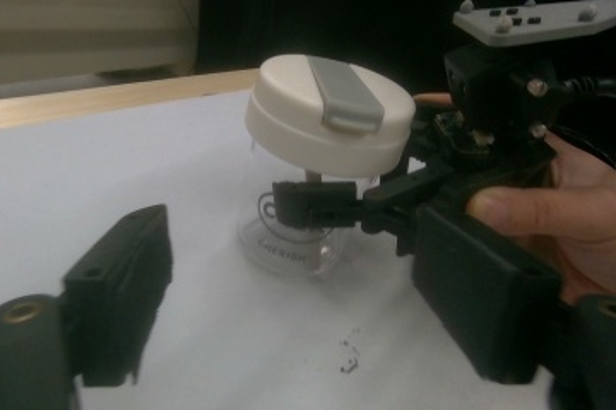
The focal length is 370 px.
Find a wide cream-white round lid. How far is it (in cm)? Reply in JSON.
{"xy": [331, 111], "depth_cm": 15.1}
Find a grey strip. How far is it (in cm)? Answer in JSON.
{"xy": [353, 115], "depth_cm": 15.2}
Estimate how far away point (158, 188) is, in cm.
27.4
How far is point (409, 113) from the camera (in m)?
0.168
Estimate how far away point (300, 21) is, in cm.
107.3
